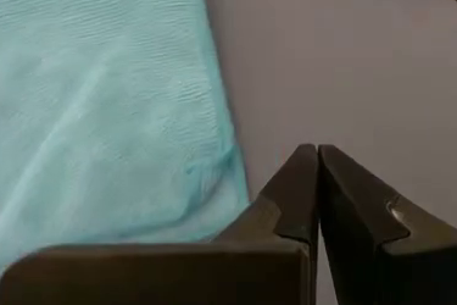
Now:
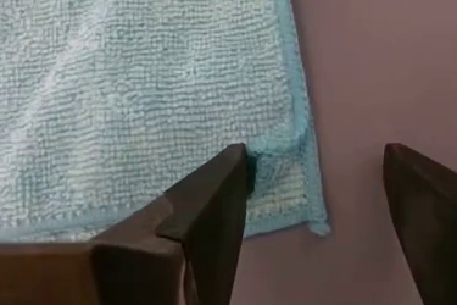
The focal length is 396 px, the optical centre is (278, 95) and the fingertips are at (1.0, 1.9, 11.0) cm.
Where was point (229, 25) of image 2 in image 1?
[179, 94]
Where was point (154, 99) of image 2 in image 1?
[126, 147]
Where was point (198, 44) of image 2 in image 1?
[157, 108]
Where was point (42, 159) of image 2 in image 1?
[39, 199]
